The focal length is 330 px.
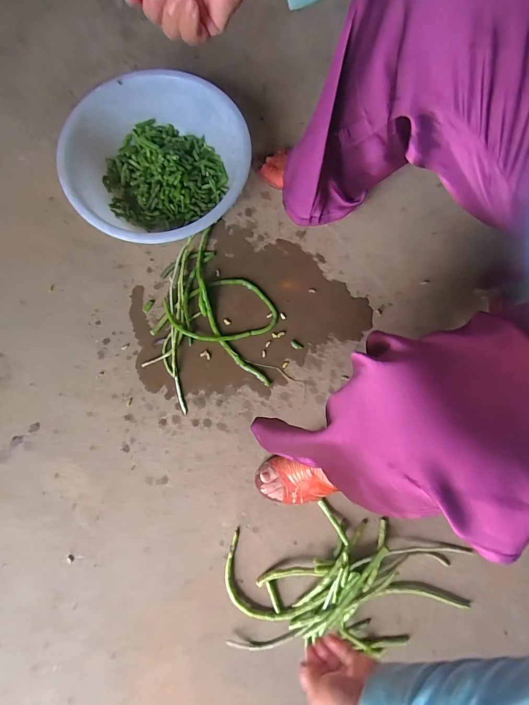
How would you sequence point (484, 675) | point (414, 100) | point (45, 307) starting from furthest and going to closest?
point (45, 307) > point (414, 100) > point (484, 675)

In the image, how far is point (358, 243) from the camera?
693 millimetres

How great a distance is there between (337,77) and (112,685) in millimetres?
931

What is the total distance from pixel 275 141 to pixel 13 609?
1023mm

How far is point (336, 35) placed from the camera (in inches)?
27.75

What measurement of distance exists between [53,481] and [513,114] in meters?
0.812

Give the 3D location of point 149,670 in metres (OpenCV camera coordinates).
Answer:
(-0.191, 0.526, 0.546)

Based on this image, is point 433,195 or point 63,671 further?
point 433,195

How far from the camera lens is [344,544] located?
0.561 meters

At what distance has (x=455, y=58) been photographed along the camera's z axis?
286 millimetres

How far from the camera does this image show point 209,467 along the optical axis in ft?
1.980

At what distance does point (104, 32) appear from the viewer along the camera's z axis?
0.719 meters

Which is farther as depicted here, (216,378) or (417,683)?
(216,378)

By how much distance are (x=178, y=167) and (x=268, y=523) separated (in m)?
0.714

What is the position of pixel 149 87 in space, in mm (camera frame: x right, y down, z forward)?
(-226, -521, 649)

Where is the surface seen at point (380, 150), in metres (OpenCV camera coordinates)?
(0.150, -0.261, 0.426)

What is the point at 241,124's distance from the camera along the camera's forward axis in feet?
1.988

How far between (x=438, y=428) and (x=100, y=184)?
2.479ft

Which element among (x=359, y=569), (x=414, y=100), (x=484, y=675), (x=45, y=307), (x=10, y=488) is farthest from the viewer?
(x=45, y=307)

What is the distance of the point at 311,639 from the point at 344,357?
475 millimetres

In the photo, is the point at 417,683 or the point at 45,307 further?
the point at 45,307

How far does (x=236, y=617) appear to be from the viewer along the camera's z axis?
0.561 meters

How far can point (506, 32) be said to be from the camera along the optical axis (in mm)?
257
